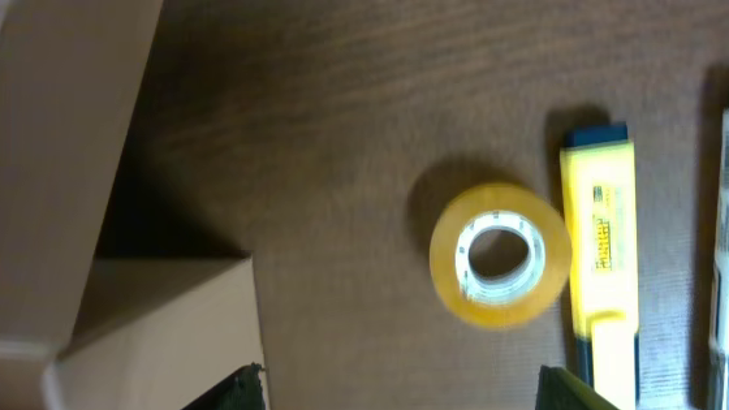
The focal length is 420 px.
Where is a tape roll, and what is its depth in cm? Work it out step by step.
Pixel: (499, 301)
Edges: (500, 184), (500, 328)
Span in the image = 328 − 184 = 144 px
True span ≈ 5.9 cm
Distance from the camera = focal length × true span ÷ span in the image = 420 × 5.9 ÷ 144 = 17.2 cm
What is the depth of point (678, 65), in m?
0.157
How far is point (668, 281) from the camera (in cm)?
17.4
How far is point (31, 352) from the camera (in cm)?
10.2
